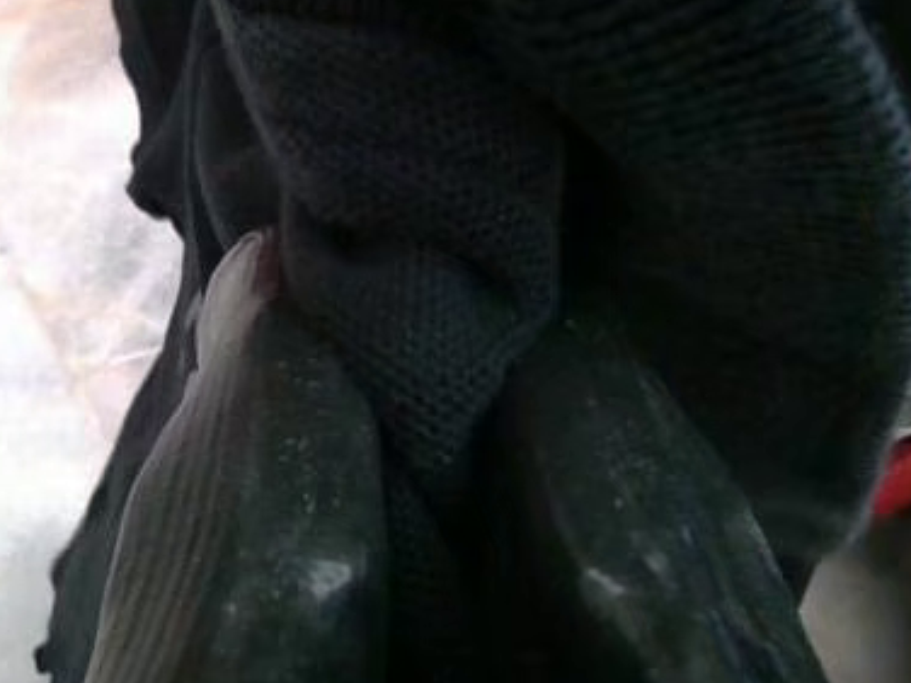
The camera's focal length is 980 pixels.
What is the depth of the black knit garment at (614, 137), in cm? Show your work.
Physical size ≈ 4.0 cm
Edge pixels: (279, 226), (880, 67)
Size in the image = sqrt((880 - 279)^2 + (226 - 67)^2) = 622 px
Distance from the camera = focal length * physical size / size in the image = 980 * 4.0 / 622 = 6.3 cm
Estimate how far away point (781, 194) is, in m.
0.066
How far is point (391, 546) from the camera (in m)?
0.062
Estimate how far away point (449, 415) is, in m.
0.062
